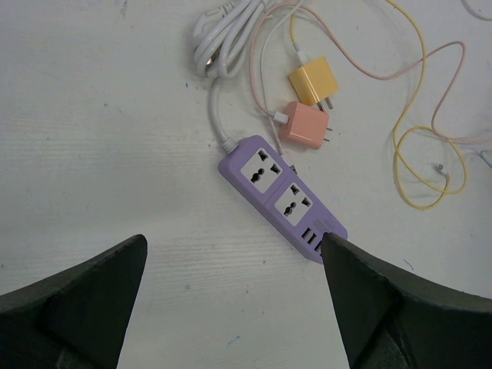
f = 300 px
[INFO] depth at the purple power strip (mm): 293
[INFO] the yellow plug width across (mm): 44
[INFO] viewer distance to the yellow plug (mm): 319
